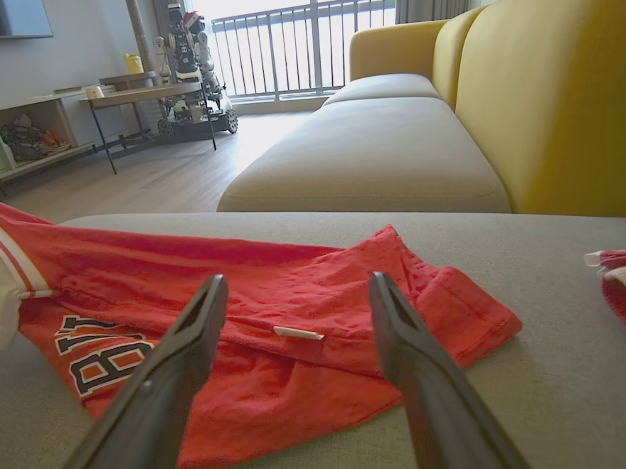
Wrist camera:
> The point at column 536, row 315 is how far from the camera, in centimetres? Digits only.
26
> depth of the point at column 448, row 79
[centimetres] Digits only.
164
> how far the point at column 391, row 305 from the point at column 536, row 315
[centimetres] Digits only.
22
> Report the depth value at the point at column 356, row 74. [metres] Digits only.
2.78
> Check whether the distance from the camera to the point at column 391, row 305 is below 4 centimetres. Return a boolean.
False
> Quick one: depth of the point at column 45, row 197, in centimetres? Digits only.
193
